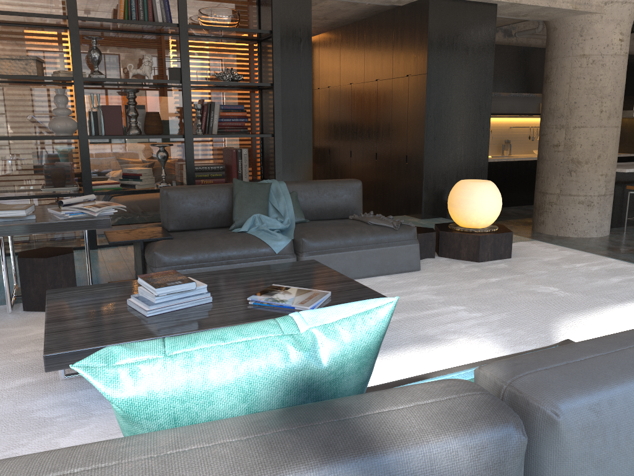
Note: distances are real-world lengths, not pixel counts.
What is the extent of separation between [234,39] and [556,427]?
574cm

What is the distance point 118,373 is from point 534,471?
0.71m

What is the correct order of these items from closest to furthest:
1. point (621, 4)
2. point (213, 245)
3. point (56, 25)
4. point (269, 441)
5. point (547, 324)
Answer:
1. point (269, 441)
2. point (547, 324)
3. point (213, 245)
4. point (56, 25)
5. point (621, 4)

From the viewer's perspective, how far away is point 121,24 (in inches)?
202

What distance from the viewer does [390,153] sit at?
23.7ft

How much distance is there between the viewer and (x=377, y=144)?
7520 mm

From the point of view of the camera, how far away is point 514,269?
4.33 m

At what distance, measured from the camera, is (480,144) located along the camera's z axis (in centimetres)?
692

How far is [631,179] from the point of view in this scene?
8.55 metres

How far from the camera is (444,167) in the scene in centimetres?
675

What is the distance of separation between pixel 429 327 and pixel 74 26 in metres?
3.95

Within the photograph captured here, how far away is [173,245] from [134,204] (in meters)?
2.49

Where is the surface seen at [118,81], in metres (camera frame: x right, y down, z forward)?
(-1.81, -1.43, 5.02)

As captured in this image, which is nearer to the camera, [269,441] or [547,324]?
[269,441]

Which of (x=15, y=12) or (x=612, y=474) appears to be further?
(x=15, y=12)

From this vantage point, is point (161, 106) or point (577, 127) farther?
point (577, 127)

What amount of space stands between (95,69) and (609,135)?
6617 mm

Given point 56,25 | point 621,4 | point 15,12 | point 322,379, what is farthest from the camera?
point 621,4

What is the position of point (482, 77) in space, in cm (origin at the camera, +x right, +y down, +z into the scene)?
(203, -197, 674)

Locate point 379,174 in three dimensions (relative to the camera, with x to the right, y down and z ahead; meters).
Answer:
(0.86, -0.87, 7.53)

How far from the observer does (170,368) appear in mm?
872

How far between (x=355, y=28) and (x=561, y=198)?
3.82 metres

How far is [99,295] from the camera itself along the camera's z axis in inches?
106
